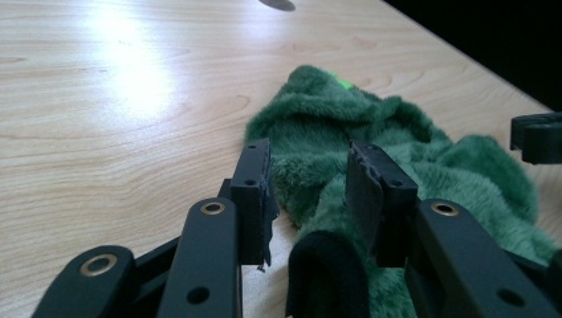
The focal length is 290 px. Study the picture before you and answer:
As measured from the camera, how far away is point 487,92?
362 millimetres

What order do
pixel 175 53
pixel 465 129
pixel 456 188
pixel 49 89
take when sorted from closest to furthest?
pixel 456 188 < pixel 49 89 < pixel 175 53 < pixel 465 129

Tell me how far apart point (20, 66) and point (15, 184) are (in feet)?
0.275

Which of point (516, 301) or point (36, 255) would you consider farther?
point (36, 255)

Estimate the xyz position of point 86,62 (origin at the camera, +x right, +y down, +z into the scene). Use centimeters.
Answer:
(-12.1, -6.0, 17.7)

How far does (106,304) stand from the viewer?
0.151 feet

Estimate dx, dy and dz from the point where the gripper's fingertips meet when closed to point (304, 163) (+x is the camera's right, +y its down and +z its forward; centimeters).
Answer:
(0.1, -0.5, 2.2)

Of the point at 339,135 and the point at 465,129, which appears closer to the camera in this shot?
the point at 339,135

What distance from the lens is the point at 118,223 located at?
0.385 feet

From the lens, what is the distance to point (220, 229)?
62 mm

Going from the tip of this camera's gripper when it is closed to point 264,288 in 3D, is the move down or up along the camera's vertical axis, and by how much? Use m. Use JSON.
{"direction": "down", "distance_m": 0.045}

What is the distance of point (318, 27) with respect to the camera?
33.9 centimetres

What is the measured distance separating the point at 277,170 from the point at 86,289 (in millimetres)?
98

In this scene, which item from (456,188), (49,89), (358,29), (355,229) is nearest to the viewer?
(355,229)

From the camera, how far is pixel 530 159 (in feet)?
0.573

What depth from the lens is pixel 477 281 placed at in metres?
0.048

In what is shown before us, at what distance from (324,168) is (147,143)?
0.091 m

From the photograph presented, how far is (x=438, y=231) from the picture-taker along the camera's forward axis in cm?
6.0

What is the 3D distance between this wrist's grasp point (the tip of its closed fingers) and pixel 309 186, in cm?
1.9

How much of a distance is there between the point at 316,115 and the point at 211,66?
0.095 m

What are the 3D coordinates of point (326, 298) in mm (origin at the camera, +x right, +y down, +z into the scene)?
(14, 43, 88)

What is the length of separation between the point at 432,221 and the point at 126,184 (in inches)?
4.85

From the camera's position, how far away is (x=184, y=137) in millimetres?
159

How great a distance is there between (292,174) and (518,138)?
0.546ft

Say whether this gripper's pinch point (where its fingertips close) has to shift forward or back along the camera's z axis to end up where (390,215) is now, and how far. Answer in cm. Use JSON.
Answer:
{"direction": "back", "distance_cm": 4.0}

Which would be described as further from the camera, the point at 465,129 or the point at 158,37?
the point at 465,129

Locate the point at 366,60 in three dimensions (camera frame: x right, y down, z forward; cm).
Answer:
(9.3, -10.8, 31.3)
